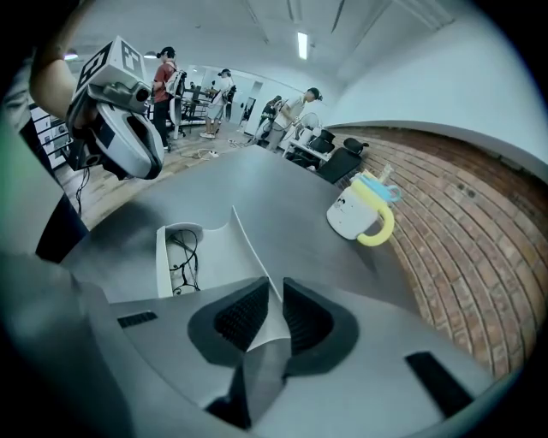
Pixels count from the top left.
1. distance from camera to the spot at pixel (384,238)? (Unit: meters) A rough figure will do. Leave out the unit.
0.24
2. Guess how far the spot at pixel (234,232) is from the lens. (Unit: meters) A rough figure will do. Leave out the unit.
0.20
3. The spot at pixel (312,256) vs the spot at pixel (252,113): is the first one nearer the camera? Return a boolean.
True
4. Work out whether the spot at pixel (234,178) or the spot at pixel (316,252) is the more distant one.
spot at pixel (234,178)
